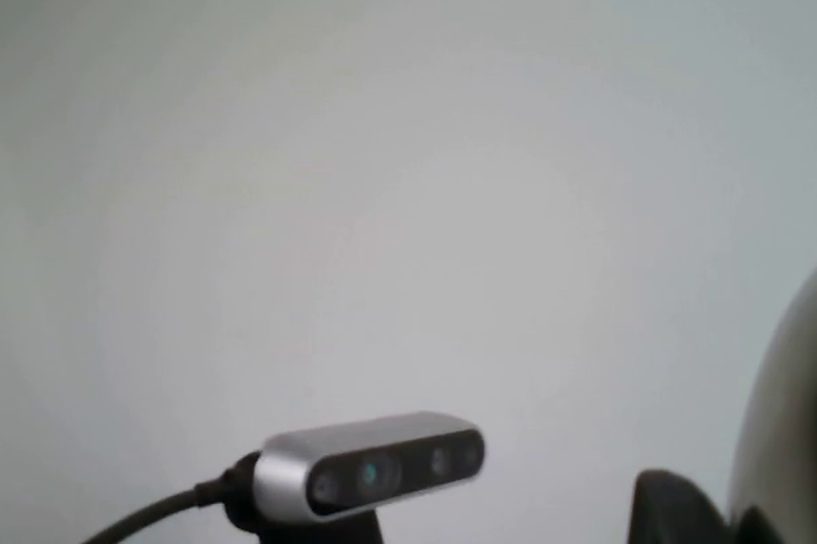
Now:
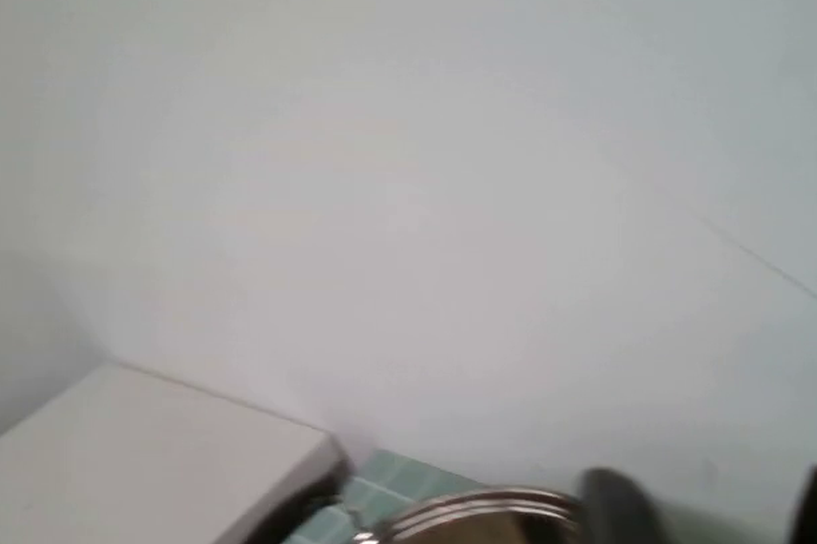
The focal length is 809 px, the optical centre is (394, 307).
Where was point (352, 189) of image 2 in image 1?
[594, 450]
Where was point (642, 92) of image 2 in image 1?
out of view
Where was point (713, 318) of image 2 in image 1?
out of view
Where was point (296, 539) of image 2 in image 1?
out of view
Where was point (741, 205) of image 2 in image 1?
out of view
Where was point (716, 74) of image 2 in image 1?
out of view
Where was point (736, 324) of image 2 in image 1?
out of view
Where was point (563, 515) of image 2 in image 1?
on the gripper
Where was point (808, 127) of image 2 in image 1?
out of view
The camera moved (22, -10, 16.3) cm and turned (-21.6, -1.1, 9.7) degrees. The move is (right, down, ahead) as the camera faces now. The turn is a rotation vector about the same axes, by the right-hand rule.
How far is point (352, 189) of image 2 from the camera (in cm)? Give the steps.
Match in image 1: (594, 450)
Lens distortion: small
Corrected for the turn = (594, 450) rotated by (21.6, 1.1, -9.7) degrees = (609, 104)
Shift in x = 609 - 352 = 257 px
Pixels from centre = 609 - 394 = 215 px
Depth = (focal length · move right - pixels from centre · move ahead) / shift = (809 · 22 - 215 · 16.3) / 257 = (17798 - 3504.5) / 257 = 14293.5 / 257 = 55.6 cm
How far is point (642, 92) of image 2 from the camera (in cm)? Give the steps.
Match in image 1: out of view, so can't triangulate
Depth by eye ≈ 37.4 cm
